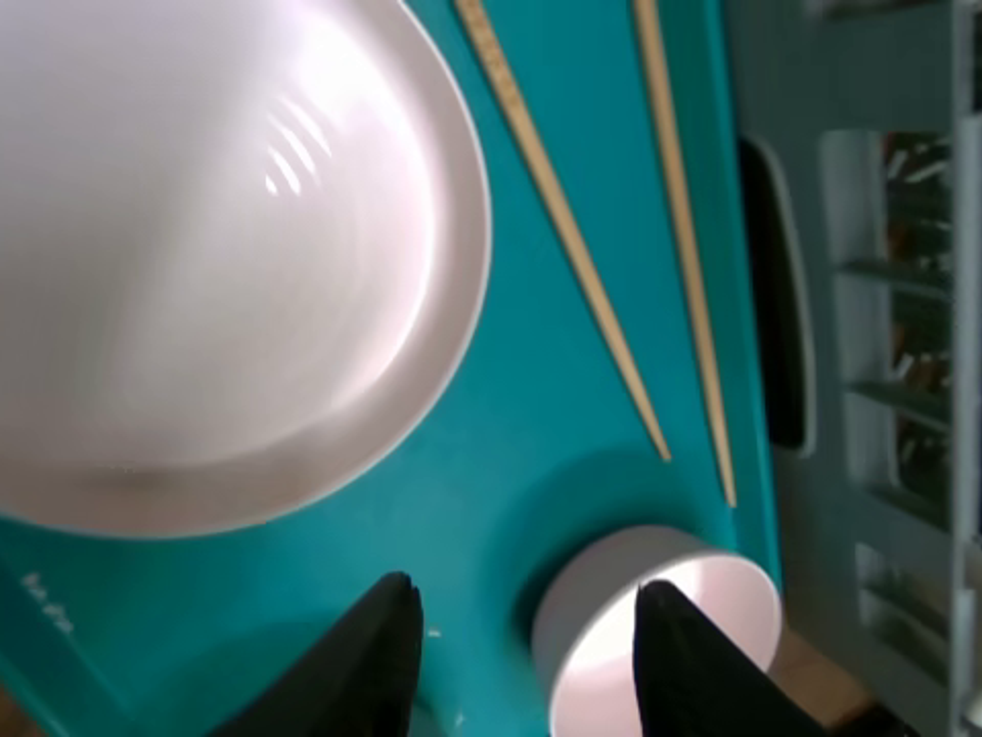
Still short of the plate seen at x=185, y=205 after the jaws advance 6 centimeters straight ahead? Yes
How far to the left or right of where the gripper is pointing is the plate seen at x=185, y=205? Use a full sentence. For the fingers to line up with the plate seen at x=185, y=205, the hand should shift 10.3 centimeters left.
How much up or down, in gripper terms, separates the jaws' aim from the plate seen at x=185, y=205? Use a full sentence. Relative to where the jaws point in the wrist view, the plate seen at x=185, y=205 is 2.9 centimeters up.
